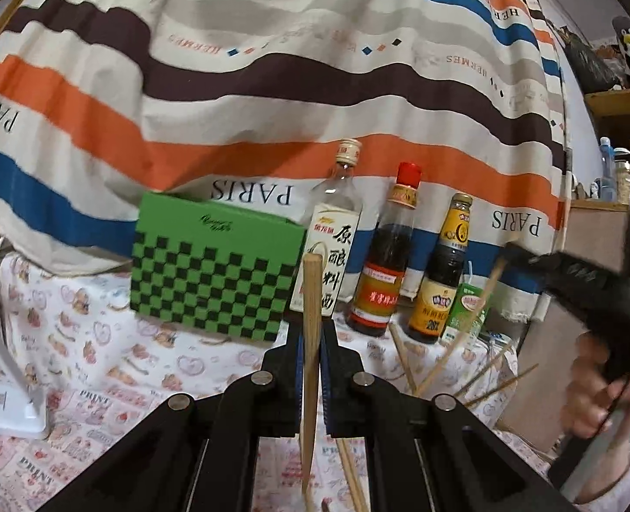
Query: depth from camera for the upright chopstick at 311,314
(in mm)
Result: 100 millimetres
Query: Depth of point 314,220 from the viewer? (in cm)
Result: 32.3 centimetres
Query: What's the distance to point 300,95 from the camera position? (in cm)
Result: 31.1 centimetres
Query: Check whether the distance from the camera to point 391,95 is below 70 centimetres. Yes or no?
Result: yes
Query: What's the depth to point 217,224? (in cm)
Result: 24.4 centimetres
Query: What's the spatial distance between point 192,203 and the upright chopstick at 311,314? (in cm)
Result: 19.4 centimetres
